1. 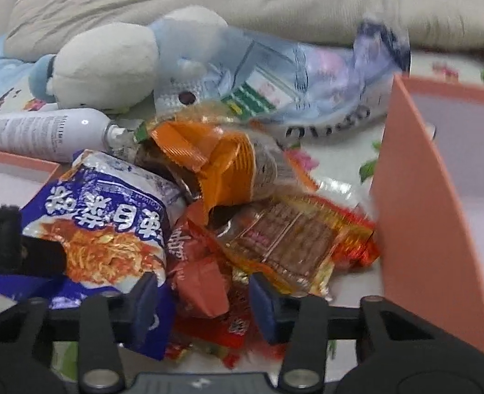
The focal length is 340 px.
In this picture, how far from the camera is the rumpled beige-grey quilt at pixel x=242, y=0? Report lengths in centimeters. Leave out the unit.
46.5
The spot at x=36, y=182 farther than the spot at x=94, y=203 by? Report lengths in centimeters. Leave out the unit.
12.6
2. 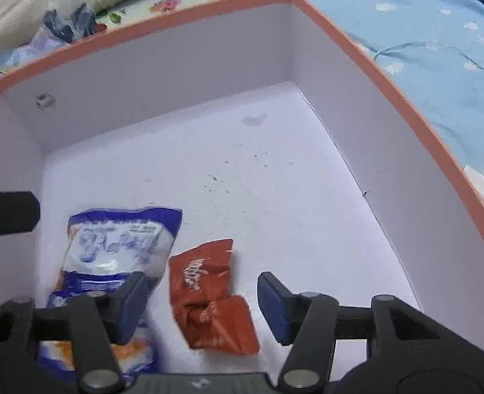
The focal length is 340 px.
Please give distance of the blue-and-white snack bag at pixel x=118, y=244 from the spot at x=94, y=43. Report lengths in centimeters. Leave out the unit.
18.4
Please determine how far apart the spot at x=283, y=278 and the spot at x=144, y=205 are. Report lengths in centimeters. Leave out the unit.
14.0
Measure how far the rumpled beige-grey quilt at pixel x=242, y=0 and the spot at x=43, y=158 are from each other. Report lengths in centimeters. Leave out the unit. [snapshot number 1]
36.8
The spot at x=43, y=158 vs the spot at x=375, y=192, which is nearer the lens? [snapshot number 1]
spot at x=375, y=192
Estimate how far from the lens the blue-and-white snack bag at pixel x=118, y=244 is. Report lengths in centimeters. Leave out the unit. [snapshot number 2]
25.2
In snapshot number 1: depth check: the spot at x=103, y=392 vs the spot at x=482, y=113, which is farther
spot at x=482, y=113
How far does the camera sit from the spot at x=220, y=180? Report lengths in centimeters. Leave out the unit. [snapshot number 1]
22.3
